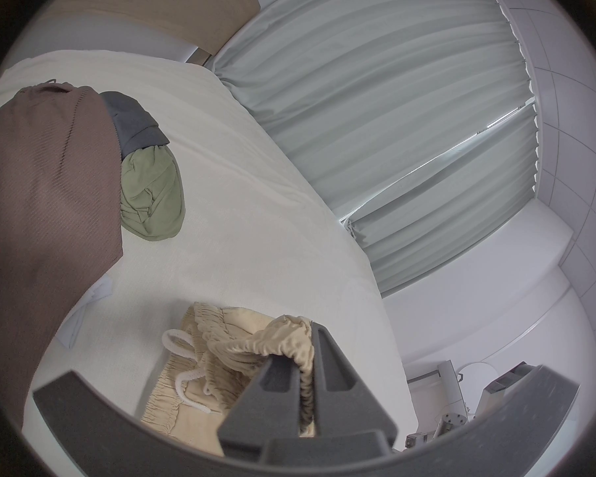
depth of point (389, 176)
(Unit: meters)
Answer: Its depth is about 1.105 meters.
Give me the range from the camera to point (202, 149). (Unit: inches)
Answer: 12.9 inches or so.
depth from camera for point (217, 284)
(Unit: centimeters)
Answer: I'd say 22.7 centimeters.
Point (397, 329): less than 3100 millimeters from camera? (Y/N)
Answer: Y.
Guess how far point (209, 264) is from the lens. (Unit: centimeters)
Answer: 23.2 centimeters.
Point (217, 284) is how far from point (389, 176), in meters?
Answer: Best guess: 1.285 meters.
